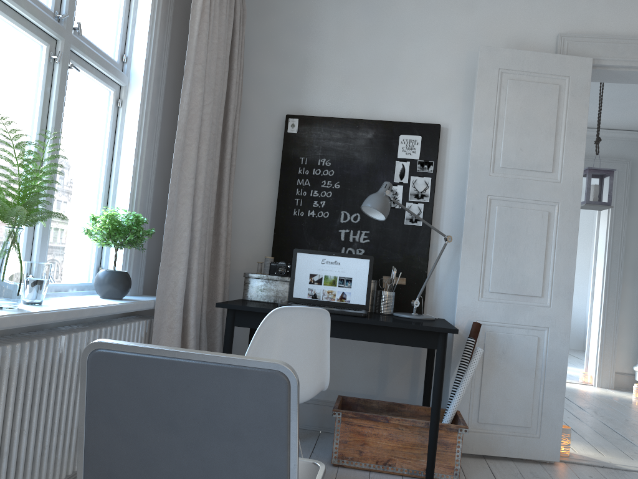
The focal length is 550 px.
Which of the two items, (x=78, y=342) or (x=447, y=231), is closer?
(x=78, y=342)

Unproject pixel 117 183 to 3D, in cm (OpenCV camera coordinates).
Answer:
(-97, -32, 266)

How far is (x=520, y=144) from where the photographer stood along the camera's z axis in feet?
10.4

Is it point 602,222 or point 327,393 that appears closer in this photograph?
point 327,393

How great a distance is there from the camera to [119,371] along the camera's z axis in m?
1.04

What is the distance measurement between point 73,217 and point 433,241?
200cm

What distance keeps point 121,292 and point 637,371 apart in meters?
5.42

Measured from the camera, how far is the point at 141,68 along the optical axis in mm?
2669

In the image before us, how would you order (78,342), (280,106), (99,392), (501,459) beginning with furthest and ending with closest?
(280,106)
(501,459)
(78,342)
(99,392)

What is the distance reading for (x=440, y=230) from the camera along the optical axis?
11.0 ft

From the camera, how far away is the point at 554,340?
3148 millimetres

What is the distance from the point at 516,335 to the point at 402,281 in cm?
71

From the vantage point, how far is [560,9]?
332 centimetres

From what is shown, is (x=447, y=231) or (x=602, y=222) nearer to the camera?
(x=447, y=231)

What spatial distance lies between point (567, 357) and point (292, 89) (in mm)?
2293

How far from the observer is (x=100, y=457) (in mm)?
1086

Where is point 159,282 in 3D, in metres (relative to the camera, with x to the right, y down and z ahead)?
(-0.75, 0.16, 2.59)

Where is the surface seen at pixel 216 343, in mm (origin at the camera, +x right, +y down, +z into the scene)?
(-581, 534, 3132)

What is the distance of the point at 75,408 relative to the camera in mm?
2082

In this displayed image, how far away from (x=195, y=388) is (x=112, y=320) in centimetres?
162

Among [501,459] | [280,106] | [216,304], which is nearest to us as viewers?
[216,304]

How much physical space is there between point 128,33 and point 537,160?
230cm

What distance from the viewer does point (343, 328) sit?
2662 mm
